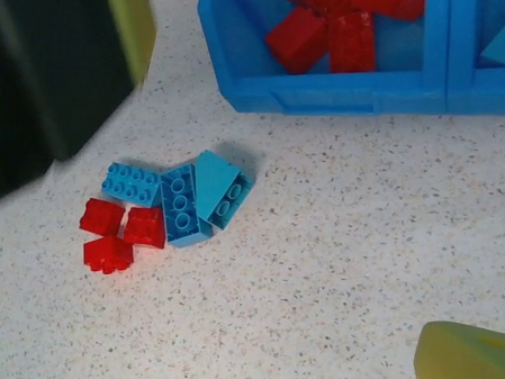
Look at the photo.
Q1. What's the approach-axis offset to the light blue lego at 223,185 from the fingertips? Tell me briefly.
A1. Roughly 0.234m ahead of the tips.

Q2. How far off is the studs-up blue brick at 187,229 from the hand's fingertips? Tell me briefly.
A2. 0.264m from the fingertips.

Q3. Is the light blue lego at 223,185 leftward or rightward of the gripper? Tell me briefly.
A3. From what I can see, right.

